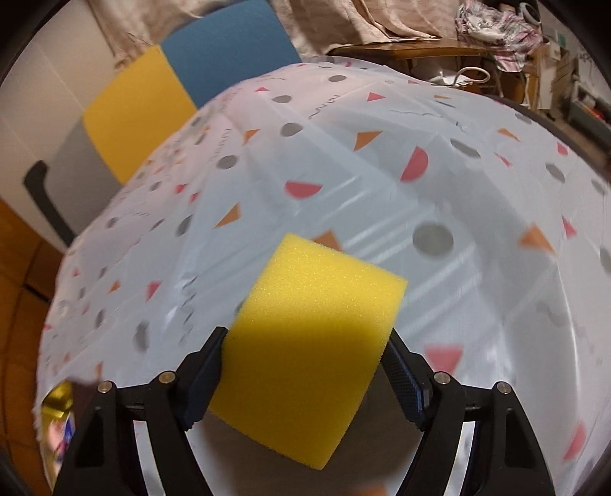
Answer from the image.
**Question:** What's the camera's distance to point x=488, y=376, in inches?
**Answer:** 3.7 inches

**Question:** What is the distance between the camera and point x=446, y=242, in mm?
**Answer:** 146 millimetres

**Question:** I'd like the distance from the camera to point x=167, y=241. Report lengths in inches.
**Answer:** 10.3 inches

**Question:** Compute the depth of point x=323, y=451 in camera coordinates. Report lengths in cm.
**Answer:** 7.6 centimetres

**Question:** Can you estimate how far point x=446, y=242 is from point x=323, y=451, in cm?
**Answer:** 15.1 centimetres

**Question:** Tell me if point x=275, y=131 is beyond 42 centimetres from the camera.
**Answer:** no

